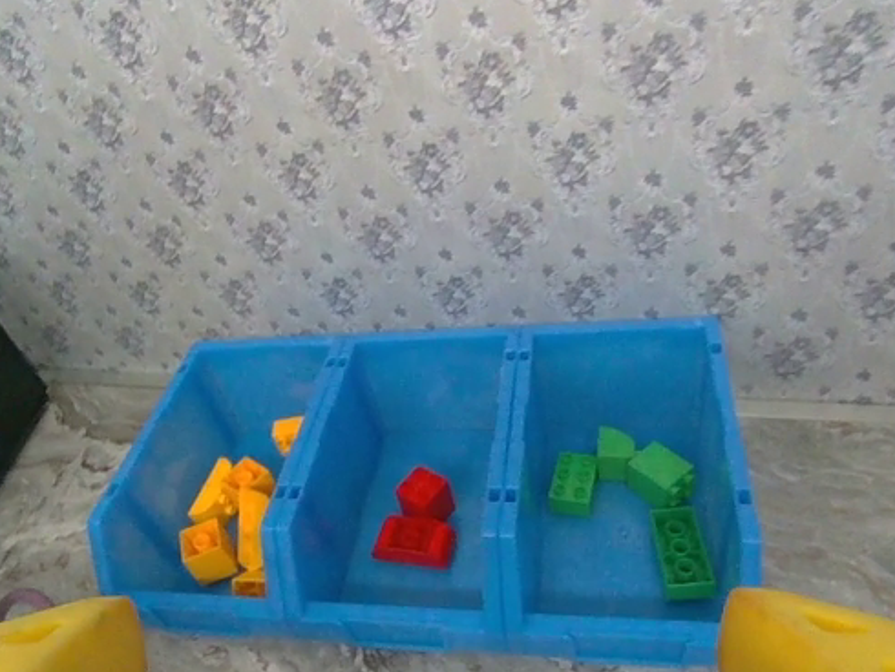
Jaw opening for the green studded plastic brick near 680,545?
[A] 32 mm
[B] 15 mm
A
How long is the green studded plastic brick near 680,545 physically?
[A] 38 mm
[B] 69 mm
B
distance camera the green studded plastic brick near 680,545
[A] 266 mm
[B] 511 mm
B
